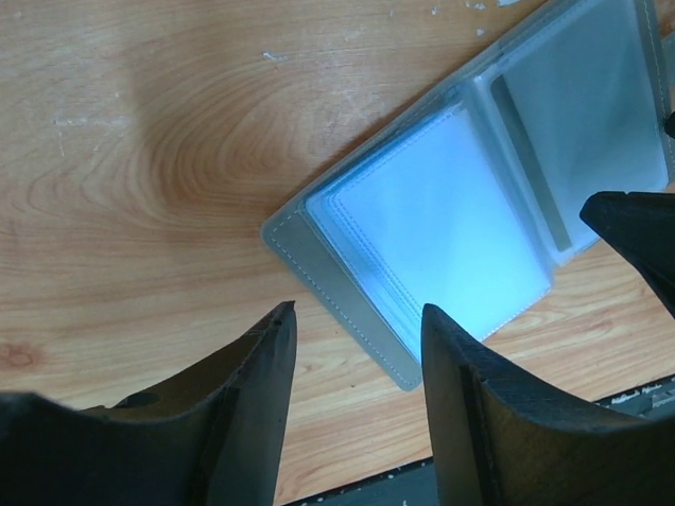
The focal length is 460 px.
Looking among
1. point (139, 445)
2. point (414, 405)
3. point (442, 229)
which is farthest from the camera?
point (414, 405)

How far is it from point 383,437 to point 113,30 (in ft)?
0.642

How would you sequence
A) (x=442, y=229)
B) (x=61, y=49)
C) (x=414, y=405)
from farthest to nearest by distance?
(x=414, y=405) → (x=442, y=229) → (x=61, y=49)

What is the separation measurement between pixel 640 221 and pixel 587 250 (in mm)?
68

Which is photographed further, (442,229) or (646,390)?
(646,390)

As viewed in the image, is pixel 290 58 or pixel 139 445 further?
pixel 290 58

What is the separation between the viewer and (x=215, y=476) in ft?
0.215

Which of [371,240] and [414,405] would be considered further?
[414,405]

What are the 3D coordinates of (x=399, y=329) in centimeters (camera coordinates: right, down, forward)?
(2.5, 3.1, 18.2)

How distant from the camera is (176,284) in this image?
6.19 inches

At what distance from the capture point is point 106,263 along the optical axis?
147 millimetres

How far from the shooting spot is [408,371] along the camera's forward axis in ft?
0.640

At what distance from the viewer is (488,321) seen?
195 mm

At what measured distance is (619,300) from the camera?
22.9cm

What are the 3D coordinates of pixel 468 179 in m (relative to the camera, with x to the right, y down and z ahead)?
(0.047, -0.026, 0.163)

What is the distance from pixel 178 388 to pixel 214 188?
0.266 feet

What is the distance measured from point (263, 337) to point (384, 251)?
0.070 m

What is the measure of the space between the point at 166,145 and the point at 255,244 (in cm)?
4.2

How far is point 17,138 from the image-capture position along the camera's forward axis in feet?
0.415

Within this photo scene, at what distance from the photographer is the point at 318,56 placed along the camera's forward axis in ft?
0.454

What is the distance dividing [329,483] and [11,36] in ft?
0.697

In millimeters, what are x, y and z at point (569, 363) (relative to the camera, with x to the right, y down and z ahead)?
(125, 60, 239)

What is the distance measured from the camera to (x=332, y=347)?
0.617 ft
